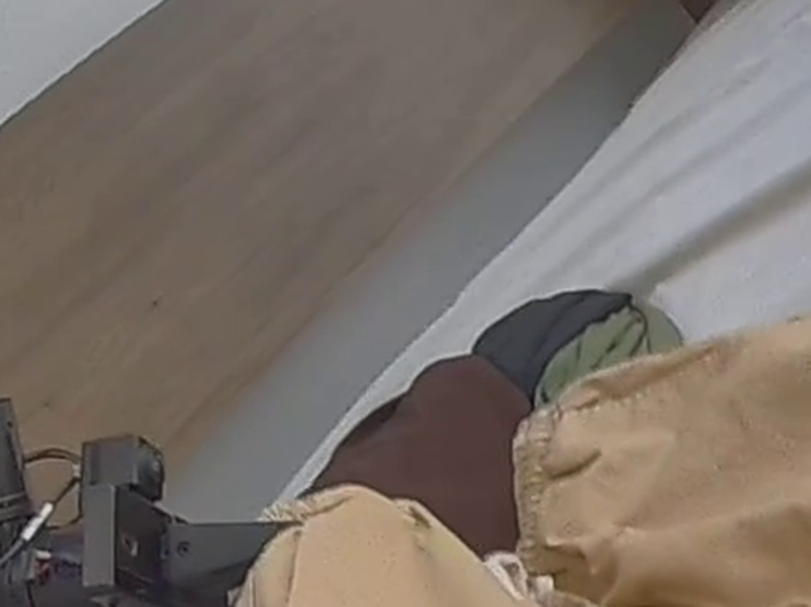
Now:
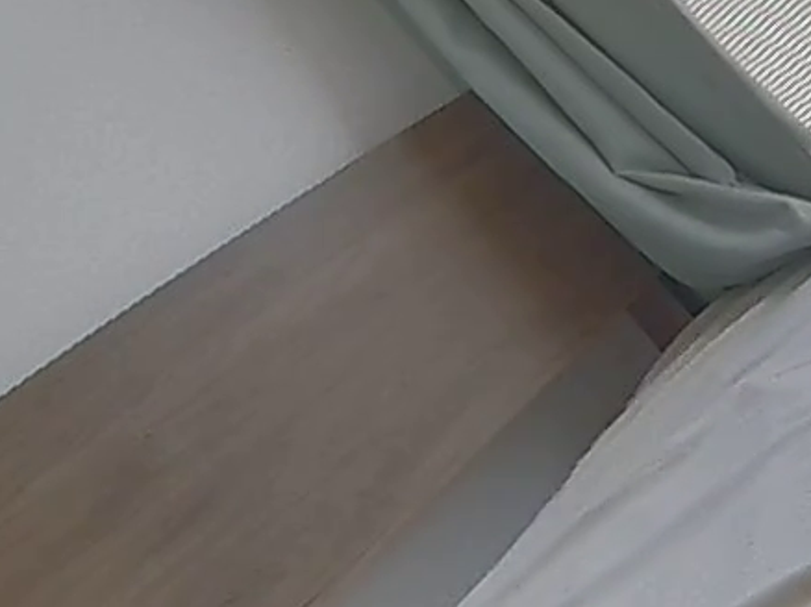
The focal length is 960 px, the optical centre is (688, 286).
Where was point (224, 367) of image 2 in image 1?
[318, 8]
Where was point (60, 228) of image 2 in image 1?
out of view
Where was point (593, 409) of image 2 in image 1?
[642, 61]
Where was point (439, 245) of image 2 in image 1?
out of view
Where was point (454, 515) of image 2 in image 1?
[524, 146]
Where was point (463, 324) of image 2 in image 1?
out of view
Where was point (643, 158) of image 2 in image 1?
out of view
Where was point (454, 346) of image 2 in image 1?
out of view
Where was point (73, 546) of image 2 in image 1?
[191, 167]
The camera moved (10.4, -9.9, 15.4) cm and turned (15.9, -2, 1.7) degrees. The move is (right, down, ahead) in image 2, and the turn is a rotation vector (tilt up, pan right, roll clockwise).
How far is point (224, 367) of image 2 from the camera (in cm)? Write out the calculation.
Same point in image 1: (318, 8)
Lens distortion: too large to triangulate
Depth by eye ≈ 102.2 cm
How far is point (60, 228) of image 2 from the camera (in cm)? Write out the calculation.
Same point in image 1: out of view, so can't triangulate
Depth by eye ≈ 98.9 cm
